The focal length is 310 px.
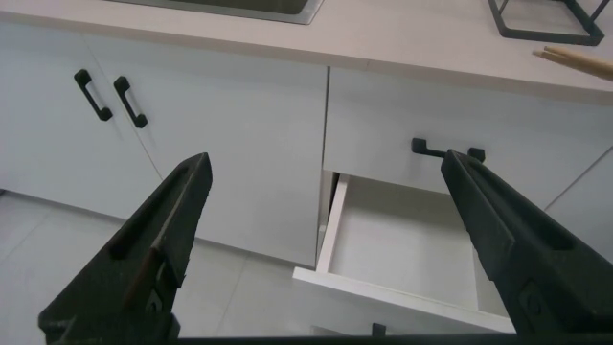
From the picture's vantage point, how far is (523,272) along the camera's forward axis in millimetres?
82

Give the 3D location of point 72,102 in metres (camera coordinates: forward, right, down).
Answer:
(0.625, -0.462, -0.148)

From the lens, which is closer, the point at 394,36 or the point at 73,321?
the point at 73,321

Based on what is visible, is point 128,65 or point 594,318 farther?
point 128,65

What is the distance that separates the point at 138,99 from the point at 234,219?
359 mm

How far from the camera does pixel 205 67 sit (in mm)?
473

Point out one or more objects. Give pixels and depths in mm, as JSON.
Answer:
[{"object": "open drawer", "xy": [402, 293], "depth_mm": 425}]

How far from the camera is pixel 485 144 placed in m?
0.44

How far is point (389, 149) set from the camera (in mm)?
493

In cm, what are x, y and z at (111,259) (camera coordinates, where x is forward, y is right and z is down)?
(7.8, -4.8, 2.1)

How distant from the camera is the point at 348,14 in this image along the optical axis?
458mm

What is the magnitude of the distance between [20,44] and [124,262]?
713 millimetres

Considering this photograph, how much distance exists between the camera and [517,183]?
0.48 metres

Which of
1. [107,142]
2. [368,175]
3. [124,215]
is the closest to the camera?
[368,175]

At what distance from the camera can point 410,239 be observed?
0.67 m

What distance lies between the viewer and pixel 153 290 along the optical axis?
79 millimetres

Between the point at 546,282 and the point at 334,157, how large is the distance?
0.47m

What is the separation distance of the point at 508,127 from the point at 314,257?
54.5 centimetres
